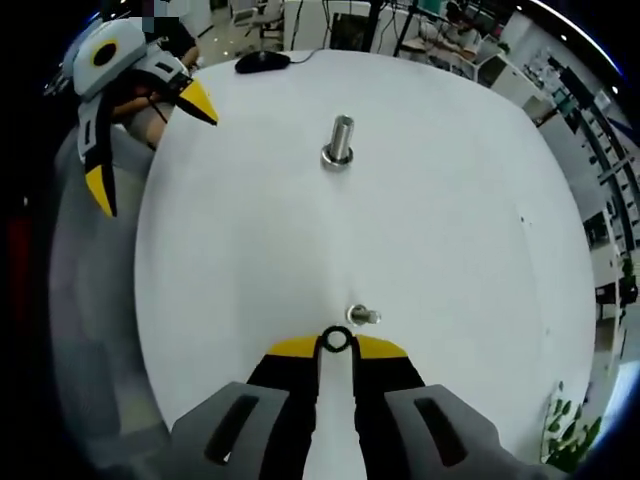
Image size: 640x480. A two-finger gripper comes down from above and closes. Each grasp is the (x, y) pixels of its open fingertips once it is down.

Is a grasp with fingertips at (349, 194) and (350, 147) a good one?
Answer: No

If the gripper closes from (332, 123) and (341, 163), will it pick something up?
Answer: Yes

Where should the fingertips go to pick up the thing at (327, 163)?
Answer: [[325, 136], [354, 150]]

